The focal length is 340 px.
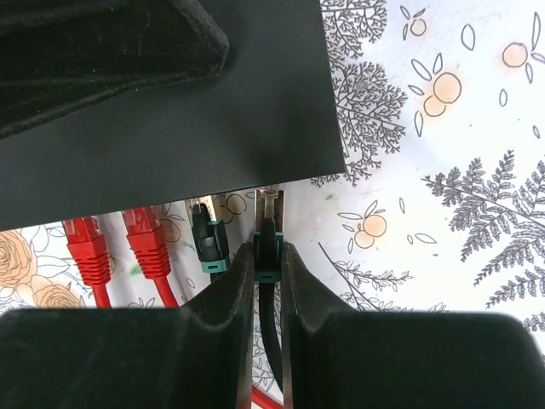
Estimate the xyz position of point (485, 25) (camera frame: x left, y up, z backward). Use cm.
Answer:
(-7.6, 6.5, -11.7)

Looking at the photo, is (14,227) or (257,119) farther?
(14,227)

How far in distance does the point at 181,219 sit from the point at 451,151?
0.389 ft

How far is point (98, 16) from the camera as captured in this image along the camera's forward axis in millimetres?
68

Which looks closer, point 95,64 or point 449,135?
point 95,64

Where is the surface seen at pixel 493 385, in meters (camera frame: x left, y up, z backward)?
(-0.020, -0.016, -0.030)

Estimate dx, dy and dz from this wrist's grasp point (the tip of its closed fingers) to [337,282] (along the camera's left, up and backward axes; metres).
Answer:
(-0.031, -0.015, -0.004)

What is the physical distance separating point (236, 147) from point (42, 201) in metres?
0.086

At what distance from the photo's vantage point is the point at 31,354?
0.032 m

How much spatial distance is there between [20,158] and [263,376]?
0.150 metres

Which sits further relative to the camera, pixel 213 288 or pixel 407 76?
pixel 407 76

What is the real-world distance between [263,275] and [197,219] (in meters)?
0.035

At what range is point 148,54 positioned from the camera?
0.272ft

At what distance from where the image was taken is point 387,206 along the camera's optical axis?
0.460 ft

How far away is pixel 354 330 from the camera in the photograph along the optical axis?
0.034m

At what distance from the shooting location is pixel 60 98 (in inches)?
3.05

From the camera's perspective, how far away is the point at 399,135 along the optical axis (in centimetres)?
13.2

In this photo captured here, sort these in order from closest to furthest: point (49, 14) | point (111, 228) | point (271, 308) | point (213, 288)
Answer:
point (49, 14) → point (213, 288) → point (271, 308) → point (111, 228)

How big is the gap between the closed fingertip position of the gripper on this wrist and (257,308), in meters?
0.029

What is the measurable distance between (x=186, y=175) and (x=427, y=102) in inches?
3.73

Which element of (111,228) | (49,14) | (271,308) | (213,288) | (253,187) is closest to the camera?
(49,14)

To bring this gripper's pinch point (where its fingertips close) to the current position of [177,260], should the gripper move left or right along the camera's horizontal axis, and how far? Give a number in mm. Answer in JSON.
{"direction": "left", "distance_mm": 45}

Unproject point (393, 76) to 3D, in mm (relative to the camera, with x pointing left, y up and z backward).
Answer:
(-46, 50, -126)

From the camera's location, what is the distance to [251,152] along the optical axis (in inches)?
4.49

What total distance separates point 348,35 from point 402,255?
3.62 inches

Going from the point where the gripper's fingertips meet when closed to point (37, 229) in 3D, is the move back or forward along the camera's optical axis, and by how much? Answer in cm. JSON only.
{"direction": "forward", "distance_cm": 2.0}

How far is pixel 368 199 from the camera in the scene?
0.461ft
